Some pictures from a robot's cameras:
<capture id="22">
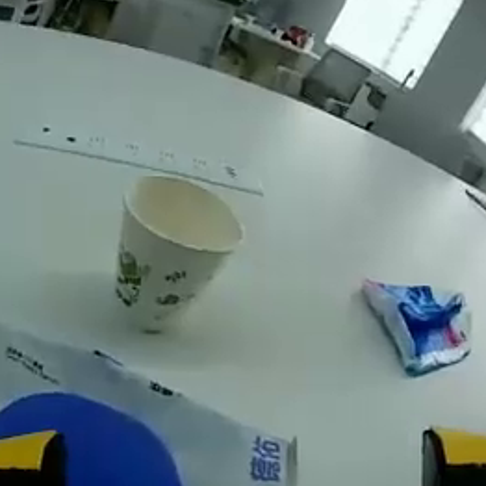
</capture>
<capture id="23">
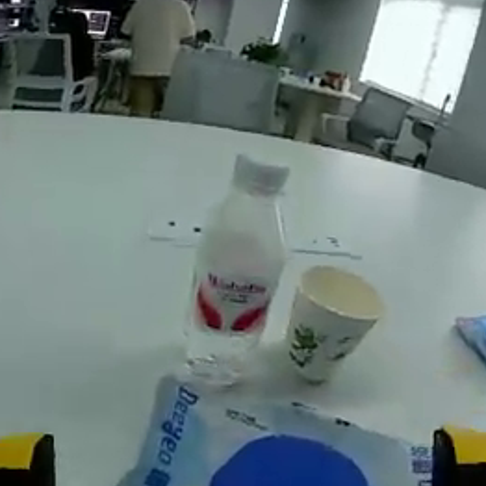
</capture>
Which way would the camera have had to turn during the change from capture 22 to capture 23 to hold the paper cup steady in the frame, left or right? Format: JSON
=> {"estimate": "right"}
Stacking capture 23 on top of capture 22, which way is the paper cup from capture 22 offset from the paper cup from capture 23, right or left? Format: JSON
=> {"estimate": "left"}
